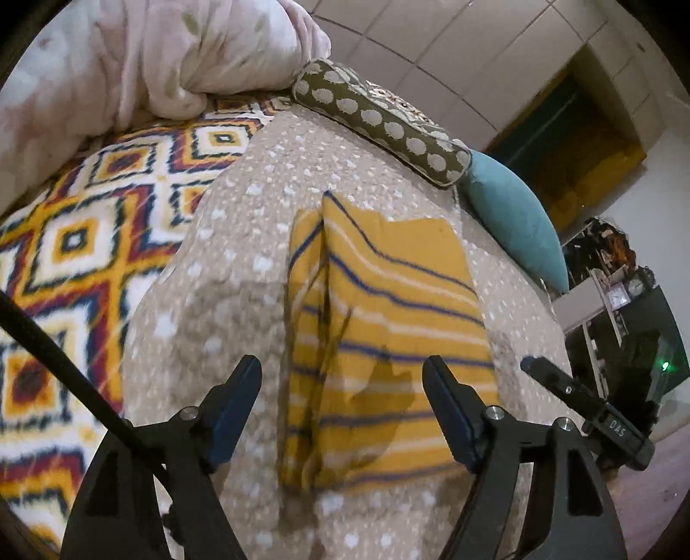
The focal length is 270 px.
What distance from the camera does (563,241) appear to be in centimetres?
193.3

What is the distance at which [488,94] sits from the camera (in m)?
1.423

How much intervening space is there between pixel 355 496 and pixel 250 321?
163 millimetres

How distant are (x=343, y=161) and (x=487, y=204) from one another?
1.115 feet

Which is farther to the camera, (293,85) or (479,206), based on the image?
(479,206)

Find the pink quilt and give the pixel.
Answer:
[142,56]

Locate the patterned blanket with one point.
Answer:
[86,233]

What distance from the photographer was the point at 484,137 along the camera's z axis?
173.4 cm

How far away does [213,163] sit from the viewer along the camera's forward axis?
10.50 inches

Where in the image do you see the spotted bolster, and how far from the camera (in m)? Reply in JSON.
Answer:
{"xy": [380, 121], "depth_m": 0.461}

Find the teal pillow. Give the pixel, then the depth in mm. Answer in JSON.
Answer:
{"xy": [513, 216], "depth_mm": 505}

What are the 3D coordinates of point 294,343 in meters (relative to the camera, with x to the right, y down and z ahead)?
(-0.036, 0.039, 0.189)

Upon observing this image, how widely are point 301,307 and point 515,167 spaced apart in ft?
11.407

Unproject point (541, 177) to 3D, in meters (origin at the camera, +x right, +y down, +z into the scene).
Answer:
(2.357, -1.350, 2.319)

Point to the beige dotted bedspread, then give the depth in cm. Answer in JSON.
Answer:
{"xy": [242, 267], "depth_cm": 21.7}

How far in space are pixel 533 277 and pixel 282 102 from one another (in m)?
0.785

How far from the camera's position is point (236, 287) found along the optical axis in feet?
0.673

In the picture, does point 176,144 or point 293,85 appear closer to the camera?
point 176,144

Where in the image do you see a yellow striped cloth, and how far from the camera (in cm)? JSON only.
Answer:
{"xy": [388, 328], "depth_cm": 21.6}

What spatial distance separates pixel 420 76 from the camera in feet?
4.756

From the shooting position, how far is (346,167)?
1.323ft

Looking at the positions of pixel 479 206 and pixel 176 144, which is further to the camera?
pixel 479 206

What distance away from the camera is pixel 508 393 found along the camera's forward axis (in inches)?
11.58
